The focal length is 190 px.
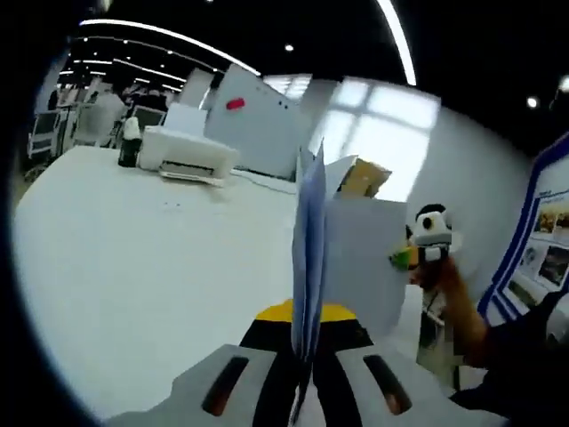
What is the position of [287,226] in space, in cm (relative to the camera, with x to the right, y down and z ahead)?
(-4.1, 3.7, 59.7)

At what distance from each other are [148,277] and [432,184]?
2570mm

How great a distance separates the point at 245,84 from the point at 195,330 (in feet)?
3.84

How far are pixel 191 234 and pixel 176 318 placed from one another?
0.655 feet

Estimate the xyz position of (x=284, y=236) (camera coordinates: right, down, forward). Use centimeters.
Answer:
(-4.3, 5.9, 51.7)

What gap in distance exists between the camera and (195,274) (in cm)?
24.1

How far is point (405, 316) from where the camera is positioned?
0.35m

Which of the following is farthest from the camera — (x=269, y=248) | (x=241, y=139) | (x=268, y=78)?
(x=268, y=78)

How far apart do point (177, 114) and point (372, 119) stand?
8.192ft

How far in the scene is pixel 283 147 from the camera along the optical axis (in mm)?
1391

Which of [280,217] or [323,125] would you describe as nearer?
[280,217]

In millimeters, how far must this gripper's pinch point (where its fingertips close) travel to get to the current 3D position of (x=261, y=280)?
200

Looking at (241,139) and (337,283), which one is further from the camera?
(241,139)

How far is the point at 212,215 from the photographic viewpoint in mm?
439

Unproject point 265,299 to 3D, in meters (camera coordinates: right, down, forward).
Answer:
(-0.054, 0.130, 0.265)

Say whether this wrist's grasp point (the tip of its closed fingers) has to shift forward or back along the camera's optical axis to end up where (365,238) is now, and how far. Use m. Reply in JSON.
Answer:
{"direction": "forward", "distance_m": 0.122}

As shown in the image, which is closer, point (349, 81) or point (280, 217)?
point (280, 217)

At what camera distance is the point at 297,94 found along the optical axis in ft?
9.99

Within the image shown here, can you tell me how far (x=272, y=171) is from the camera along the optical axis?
1.44 m

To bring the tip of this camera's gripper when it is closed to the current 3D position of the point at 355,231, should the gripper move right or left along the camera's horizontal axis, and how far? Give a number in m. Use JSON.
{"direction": "right", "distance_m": 0.076}

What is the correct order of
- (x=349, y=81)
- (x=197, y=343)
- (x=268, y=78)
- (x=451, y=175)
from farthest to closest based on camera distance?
(x=268, y=78)
(x=349, y=81)
(x=451, y=175)
(x=197, y=343)

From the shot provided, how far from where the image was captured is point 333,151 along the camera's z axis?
8.711 ft

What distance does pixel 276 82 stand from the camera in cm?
335.4

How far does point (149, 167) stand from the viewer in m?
0.49

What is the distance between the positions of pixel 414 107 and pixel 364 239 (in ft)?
9.14

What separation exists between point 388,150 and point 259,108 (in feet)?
6.15

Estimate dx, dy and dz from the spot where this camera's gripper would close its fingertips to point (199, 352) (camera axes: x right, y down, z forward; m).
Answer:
(-0.103, 0.094, 0.011)
